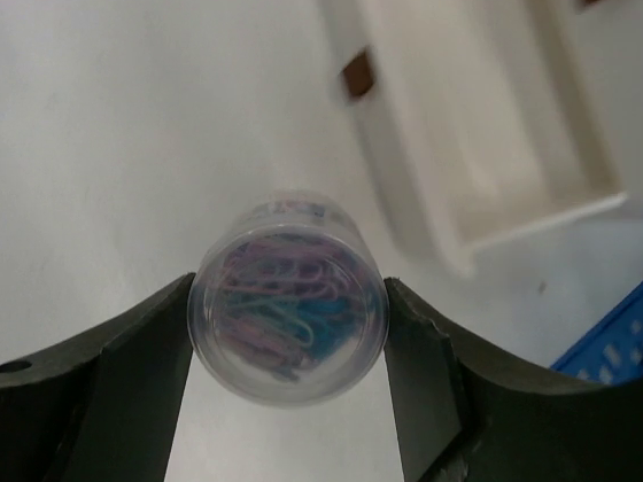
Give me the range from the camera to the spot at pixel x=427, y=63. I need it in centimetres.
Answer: 32.7
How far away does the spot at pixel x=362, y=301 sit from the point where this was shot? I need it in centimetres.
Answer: 13.1
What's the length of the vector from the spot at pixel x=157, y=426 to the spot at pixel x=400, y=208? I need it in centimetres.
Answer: 24.8
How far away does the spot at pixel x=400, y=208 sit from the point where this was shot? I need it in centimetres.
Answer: 32.5
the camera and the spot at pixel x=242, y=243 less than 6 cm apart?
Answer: nope
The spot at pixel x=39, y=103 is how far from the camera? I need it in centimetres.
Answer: 29.6
